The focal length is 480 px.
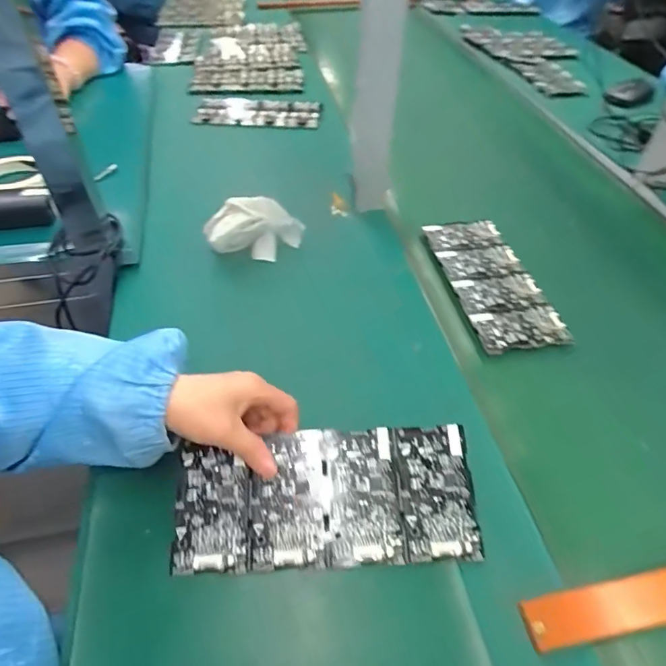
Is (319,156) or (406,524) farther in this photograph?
(319,156)

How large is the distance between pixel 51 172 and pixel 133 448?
0.51 meters

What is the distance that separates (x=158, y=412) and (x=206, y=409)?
0.03m

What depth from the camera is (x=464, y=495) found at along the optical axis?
0.37 meters

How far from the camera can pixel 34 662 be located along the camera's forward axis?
0.27 m

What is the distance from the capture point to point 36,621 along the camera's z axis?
28.0cm

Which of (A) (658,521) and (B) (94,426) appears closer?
(B) (94,426)

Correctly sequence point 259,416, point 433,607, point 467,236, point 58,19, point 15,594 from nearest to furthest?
1. point 15,594
2. point 433,607
3. point 259,416
4. point 467,236
5. point 58,19

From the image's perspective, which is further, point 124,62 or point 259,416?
point 124,62

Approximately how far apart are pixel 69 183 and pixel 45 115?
0.304ft

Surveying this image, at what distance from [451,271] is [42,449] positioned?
18.01 inches

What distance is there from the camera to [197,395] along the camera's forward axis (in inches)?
13.89

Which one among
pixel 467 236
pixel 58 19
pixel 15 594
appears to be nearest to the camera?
pixel 15 594

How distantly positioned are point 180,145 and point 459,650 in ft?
2.82

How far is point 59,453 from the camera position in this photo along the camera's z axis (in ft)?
1.15

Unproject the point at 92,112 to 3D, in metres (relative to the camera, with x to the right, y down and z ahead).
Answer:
(-0.433, -0.396, 0.866)

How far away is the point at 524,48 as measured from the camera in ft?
3.72

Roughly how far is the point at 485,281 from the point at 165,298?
0.38 meters

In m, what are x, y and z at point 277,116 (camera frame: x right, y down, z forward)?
(-0.099, -0.385, 0.859)

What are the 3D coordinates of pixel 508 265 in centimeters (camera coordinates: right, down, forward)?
(21.7, -8.3, 59.7)

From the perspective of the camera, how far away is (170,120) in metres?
0.89

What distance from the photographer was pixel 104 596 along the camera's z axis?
339 millimetres

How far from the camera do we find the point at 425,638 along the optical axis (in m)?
0.31
